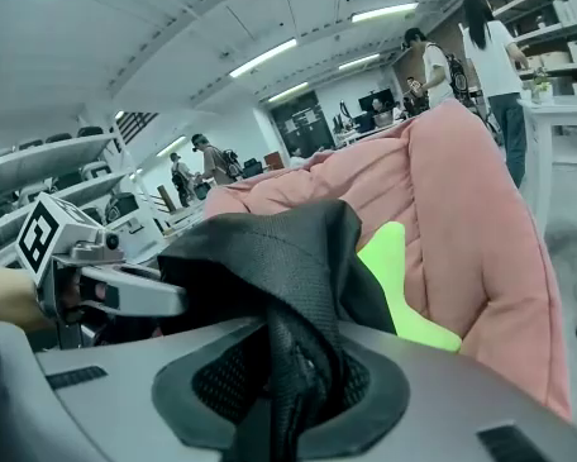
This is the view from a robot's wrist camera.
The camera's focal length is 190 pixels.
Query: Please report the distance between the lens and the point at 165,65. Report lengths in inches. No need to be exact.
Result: approximately 77 in
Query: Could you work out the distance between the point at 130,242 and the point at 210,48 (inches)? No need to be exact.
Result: approximately 120 in
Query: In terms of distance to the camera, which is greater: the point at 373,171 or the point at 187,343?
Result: the point at 373,171
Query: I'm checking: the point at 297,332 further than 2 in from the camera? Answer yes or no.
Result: yes
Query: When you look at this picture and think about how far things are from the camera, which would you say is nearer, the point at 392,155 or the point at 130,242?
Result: the point at 392,155
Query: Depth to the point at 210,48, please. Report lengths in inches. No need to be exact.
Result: approximately 84 in
